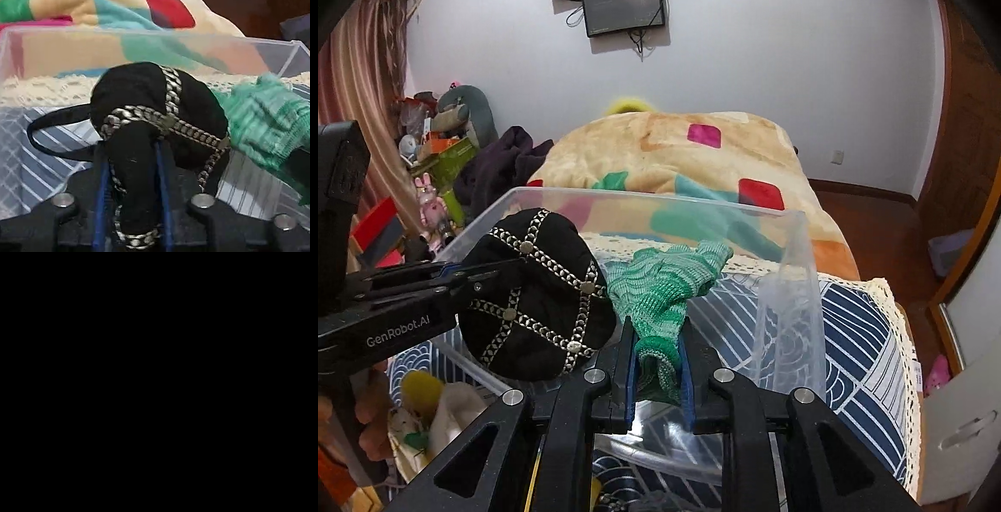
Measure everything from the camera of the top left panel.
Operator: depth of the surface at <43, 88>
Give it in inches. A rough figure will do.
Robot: 8
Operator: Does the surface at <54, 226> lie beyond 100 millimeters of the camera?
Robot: No
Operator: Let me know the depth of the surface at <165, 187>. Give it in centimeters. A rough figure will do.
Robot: 9
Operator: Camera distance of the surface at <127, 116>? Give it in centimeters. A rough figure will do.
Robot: 11
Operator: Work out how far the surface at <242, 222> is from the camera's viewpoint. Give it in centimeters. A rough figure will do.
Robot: 8
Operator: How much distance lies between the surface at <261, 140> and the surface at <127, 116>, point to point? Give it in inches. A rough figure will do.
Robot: 4
